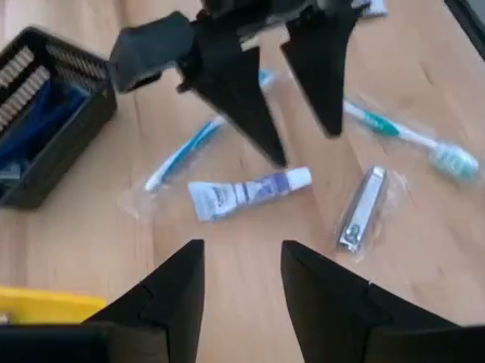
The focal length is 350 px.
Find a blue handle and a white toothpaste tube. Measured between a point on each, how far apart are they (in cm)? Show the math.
Blue handle: at (206, 133), depth ≈ 31.5 cm
White toothpaste tube: at (248, 195), depth ≈ 27.8 cm
Offset in the image plane ≈ 6.5 cm
Depth offset = 31.5 - 27.8 = 3.7 cm
Straight-line distance = √(offset in the image plane² + depth offset²) = √(6.5² + 3.7²) = 7.5 cm
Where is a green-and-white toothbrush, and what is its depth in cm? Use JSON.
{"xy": [416, 138], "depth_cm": 30.1}
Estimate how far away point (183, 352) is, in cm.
7.4
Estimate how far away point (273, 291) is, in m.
0.268
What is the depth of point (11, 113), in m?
0.341
